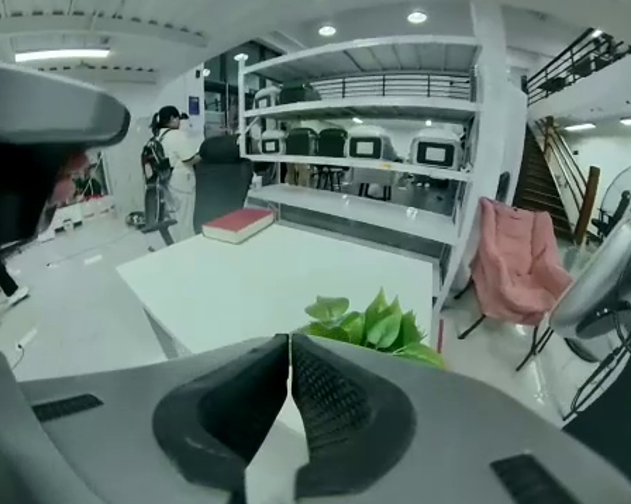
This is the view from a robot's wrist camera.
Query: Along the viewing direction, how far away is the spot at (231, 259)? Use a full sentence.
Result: Relative to the camera, the spot at (231, 259) sits at a depth of 2.0 ft.
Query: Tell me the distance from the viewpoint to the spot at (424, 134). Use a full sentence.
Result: The distance between the lens and the spot at (424, 134) is 3.9 ft.
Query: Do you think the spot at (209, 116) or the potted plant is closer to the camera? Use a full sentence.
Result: Out of the spot at (209, 116) and the potted plant, closest to the camera is the potted plant.
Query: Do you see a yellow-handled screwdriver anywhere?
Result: No
